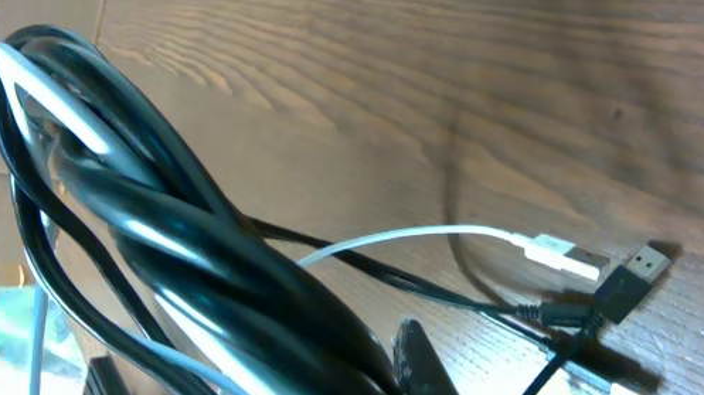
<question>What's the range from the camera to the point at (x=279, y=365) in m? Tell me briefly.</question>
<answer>0.071 m.</answer>
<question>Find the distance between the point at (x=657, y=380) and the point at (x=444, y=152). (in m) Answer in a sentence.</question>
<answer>The distance is about 0.148 m.</answer>
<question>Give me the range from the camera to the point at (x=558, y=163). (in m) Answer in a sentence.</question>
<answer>It's roughly 0.214 m from the lens.</answer>
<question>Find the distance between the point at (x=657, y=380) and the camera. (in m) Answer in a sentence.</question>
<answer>It's about 0.176 m away.</answer>
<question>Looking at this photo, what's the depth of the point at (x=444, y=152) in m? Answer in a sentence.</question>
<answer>Its depth is about 0.262 m.</answer>
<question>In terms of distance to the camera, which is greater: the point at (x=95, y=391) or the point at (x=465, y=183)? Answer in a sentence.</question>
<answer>That's the point at (x=95, y=391).</answer>
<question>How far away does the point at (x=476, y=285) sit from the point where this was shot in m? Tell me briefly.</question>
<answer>Looks like 0.238 m.</answer>
